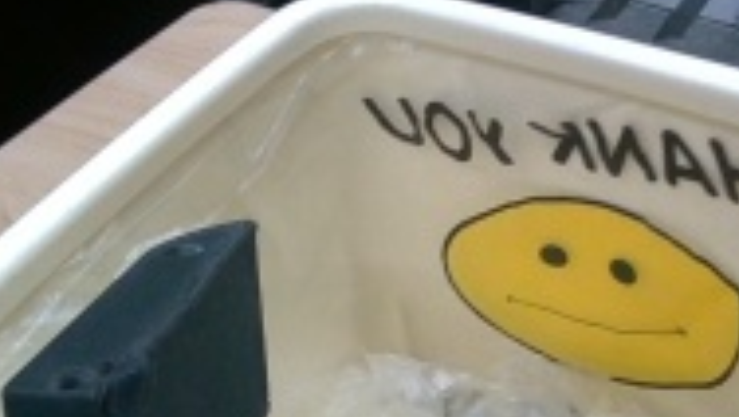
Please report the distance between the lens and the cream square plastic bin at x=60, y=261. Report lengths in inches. Maybe 7.0 in.
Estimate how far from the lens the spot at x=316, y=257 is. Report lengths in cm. The spot at x=316, y=257 sits about 25.1 cm away.
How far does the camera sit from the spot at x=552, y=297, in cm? Looks like 24.4 cm.
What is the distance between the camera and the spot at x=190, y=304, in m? About 0.080 m.
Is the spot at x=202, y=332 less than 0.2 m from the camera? yes
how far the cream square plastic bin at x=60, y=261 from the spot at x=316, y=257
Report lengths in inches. My estimate is 3.4 in.
